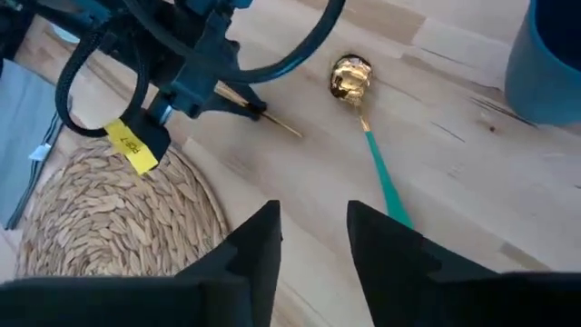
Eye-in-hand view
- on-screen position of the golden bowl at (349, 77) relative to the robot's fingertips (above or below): above
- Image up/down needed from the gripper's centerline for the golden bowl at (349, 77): up
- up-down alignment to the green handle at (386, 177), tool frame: down by 0.043 meters
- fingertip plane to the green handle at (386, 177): 0.136 meters
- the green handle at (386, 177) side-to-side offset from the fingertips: right by 0.072 meters
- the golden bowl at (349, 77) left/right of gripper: right
